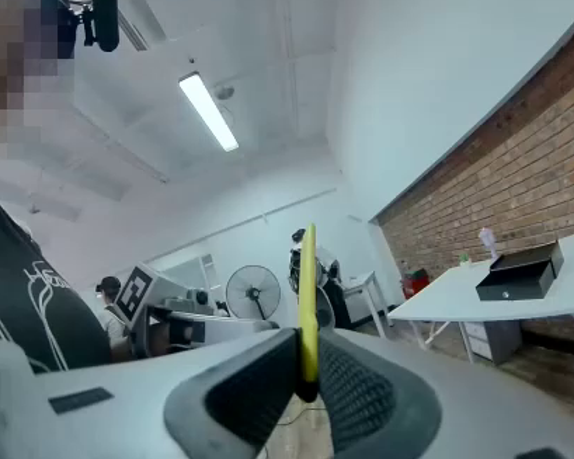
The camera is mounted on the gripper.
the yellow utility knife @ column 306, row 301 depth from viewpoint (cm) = 11
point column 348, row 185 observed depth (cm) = 308
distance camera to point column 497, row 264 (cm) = 55
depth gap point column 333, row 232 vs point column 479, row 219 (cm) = 193
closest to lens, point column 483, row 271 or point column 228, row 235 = point column 483, row 271
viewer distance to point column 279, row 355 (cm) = 9
